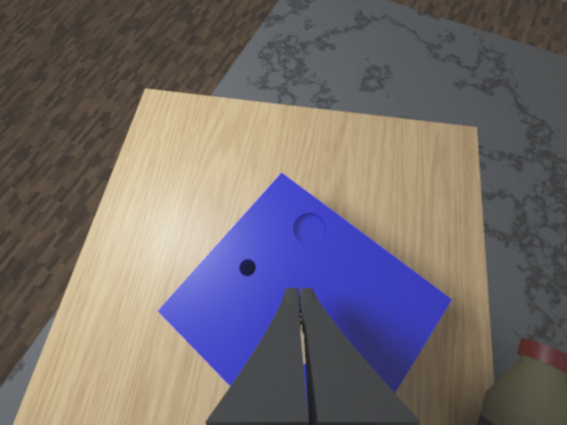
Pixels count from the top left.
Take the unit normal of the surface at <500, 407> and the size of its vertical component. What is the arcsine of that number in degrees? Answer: 11°.
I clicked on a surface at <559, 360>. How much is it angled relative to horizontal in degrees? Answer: 17°.
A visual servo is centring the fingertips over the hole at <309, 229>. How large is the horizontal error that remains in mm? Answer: 45 mm.
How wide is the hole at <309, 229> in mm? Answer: 26 mm.
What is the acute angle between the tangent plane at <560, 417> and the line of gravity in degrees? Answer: 63°.
